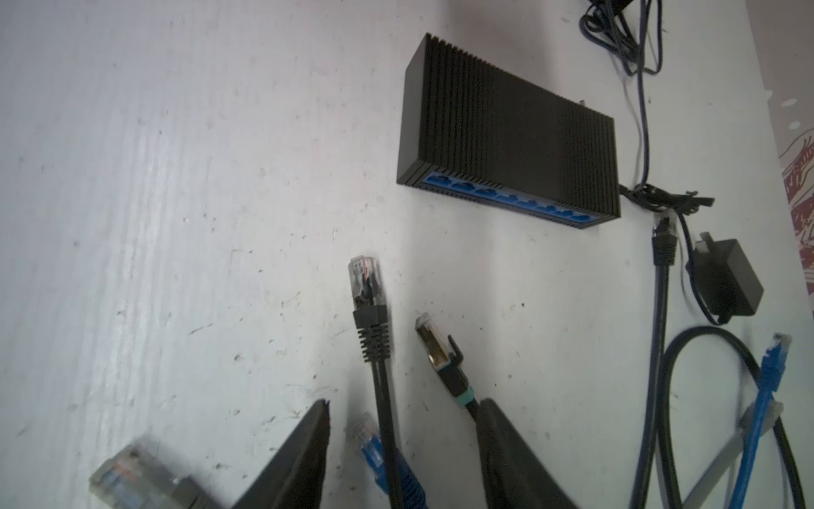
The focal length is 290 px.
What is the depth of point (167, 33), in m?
0.125
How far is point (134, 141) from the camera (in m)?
0.115
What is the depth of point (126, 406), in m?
0.102
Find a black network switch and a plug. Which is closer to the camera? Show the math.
Black network switch: pixel (501, 144), depth ≈ 15.2 cm
Plug: pixel (727, 283), depth ≈ 22.6 cm
Depths: 15.2 < 22.6
Closer: black network switch
